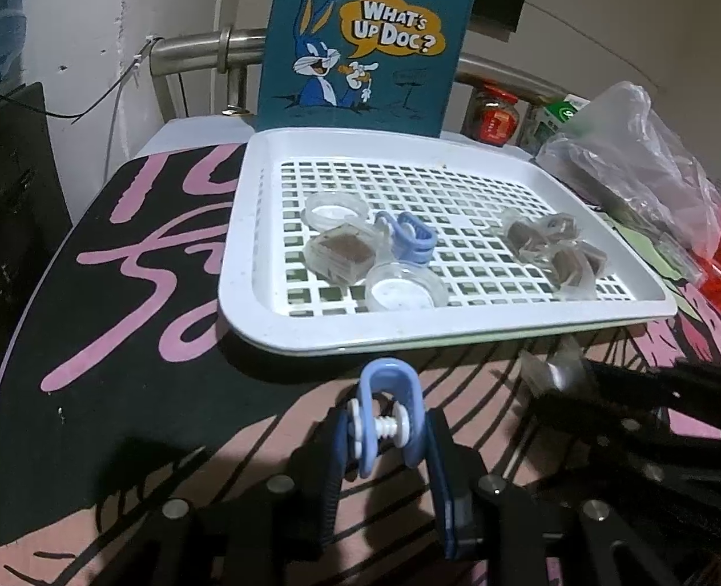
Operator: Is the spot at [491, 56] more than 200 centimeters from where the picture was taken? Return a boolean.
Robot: False
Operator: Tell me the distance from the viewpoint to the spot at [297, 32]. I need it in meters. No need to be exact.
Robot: 0.35 meters or so.
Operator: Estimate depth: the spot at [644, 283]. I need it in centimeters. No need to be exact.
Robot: I'd estimate 23 centimeters.
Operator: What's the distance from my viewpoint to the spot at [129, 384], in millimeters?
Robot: Roughly 132 millimeters.
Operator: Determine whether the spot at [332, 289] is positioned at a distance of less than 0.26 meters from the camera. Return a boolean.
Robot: True
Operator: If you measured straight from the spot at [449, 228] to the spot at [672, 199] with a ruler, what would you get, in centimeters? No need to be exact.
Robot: 41 centimeters or so.
